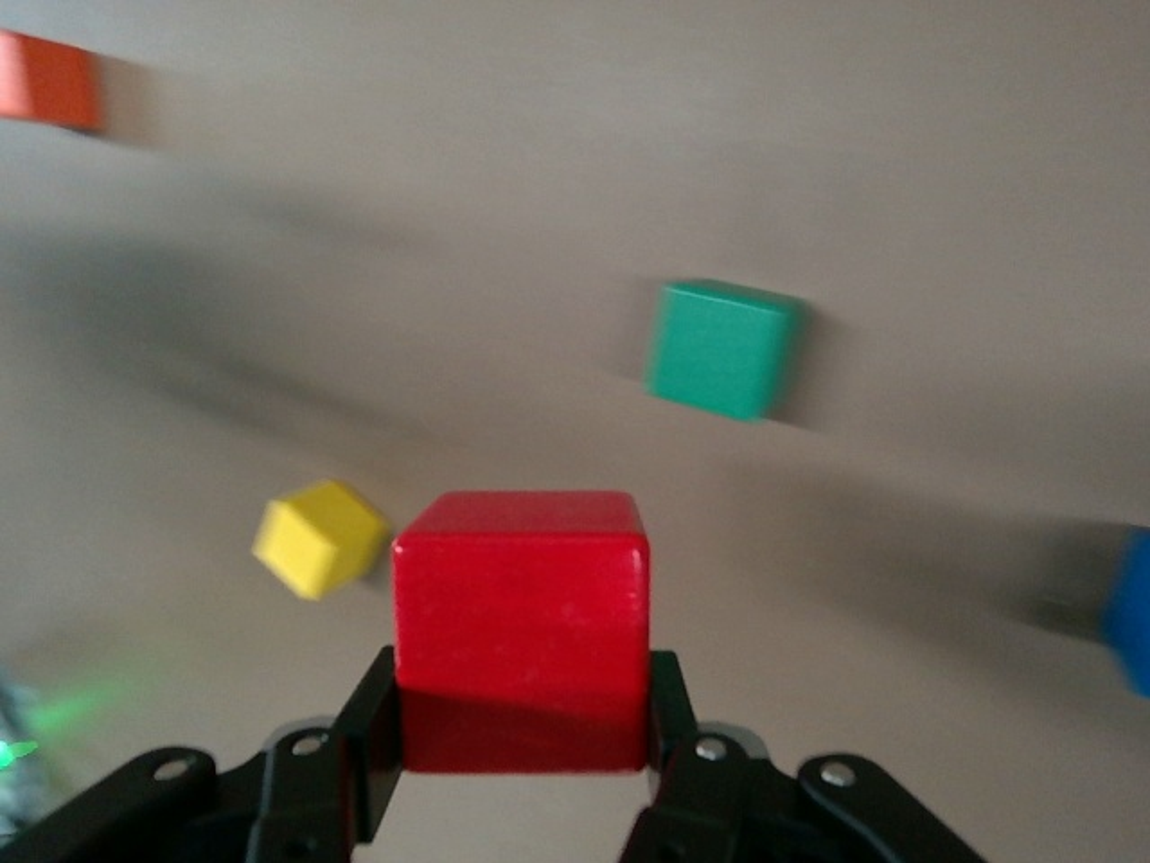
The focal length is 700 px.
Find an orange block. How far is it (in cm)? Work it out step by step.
Position in the image: (49, 81)
Edge pixels: (43, 121), (56, 43)
Span in pixels = √((56 − 43)² + (121 − 43)²) = 79 px
Physical span ≈ 5.1 cm
Distance from the camera = focal length × physical span / span in pixels = 700 × 5.1 / 79 = 45.2 cm
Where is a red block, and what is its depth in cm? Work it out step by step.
Position in the image: (521, 585)
Edge pixels: (396, 631), (647, 631)
Span in pixels = 647 − 396 = 251 px
Physical span ≈ 4.9 cm
Distance from the camera = focal length × physical span / span in pixels = 700 × 4.9 / 251 = 13.7 cm
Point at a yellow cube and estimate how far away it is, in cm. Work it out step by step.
Position in the image: (320, 538)
Edge pixels: (276, 498), (360, 574)
Span in pixels = √((360 − 276)² + (574 − 498)²) = 113 px
Physical span ≈ 7.4 cm
Distance from the camera = focal length × physical span / span in pixels = 700 × 7.4 / 113 = 45.8 cm
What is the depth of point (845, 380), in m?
0.31
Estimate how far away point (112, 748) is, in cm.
70.1
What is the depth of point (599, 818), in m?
0.43
